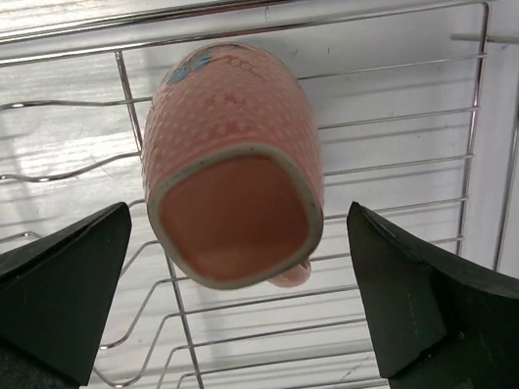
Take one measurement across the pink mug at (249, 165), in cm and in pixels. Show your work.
Physical span ≈ 5.8 cm
Edge pixels: (142, 170), (321, 162)
Span in the image = √((321 - 142)² + (170 - 162)²) = 179 px
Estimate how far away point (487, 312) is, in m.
0.060
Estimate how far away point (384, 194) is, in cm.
27.0
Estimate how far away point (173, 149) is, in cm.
11.6
